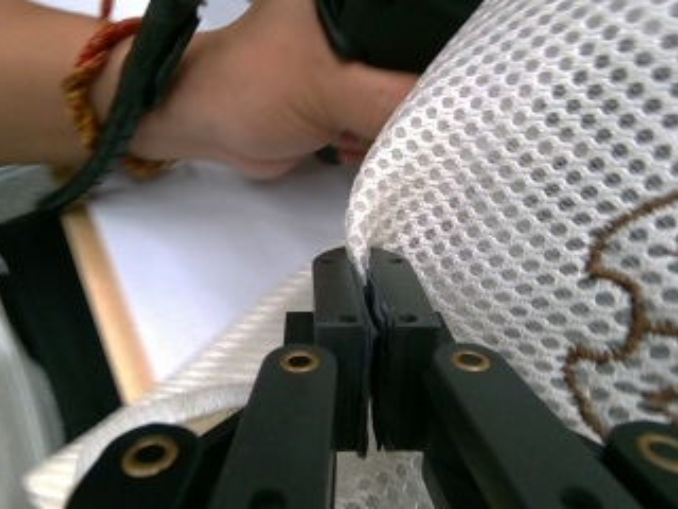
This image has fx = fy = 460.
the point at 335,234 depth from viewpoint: 22.9 centimeters
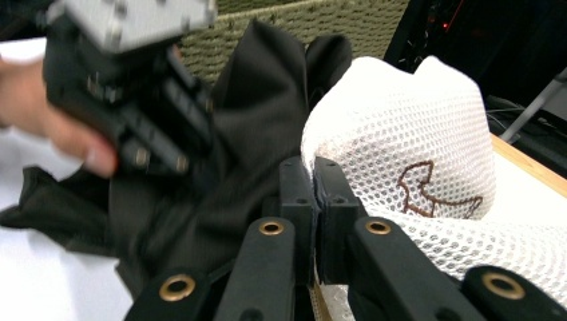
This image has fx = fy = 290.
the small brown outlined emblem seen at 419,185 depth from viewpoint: 17.3 centimeters
